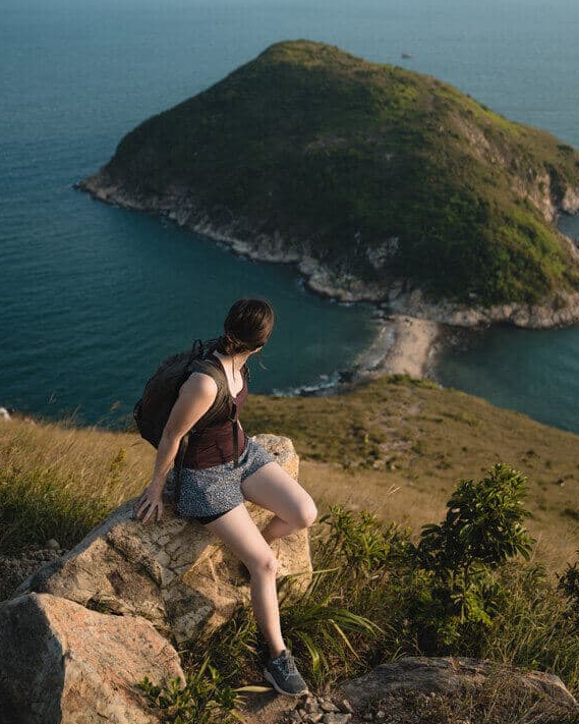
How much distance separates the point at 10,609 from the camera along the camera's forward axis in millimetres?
5205

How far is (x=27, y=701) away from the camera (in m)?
4.81

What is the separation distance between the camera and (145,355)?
194 ft

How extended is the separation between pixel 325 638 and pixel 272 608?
78cm

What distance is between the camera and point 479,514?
6.20m

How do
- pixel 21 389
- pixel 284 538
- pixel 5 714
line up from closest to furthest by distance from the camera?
pixel 5 714, pixel 284 538, pixel 21 389

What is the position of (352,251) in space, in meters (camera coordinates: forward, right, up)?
(74.52, 6.91, 12.15)

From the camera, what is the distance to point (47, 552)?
7299 millimetres

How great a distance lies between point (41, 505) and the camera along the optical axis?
304 inches

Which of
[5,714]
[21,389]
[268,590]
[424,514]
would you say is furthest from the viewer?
[21,389]

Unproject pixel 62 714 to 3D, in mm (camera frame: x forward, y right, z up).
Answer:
(4649, -1534, -2380)

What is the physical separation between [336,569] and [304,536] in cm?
46

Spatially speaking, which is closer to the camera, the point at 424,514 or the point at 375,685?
the point at 375,685

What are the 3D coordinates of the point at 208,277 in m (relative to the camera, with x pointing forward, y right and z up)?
(72.89, -8.70, 9.04)

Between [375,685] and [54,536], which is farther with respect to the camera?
[54,536]

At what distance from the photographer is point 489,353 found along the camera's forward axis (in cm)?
6334

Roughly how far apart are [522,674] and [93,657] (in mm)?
3562

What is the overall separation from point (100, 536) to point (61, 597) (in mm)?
589

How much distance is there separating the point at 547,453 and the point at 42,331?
43070mm

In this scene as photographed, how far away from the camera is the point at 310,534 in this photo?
8414mm

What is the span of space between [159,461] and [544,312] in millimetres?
68734

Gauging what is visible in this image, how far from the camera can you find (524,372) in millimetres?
61122

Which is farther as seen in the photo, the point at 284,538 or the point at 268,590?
the point at 284,538
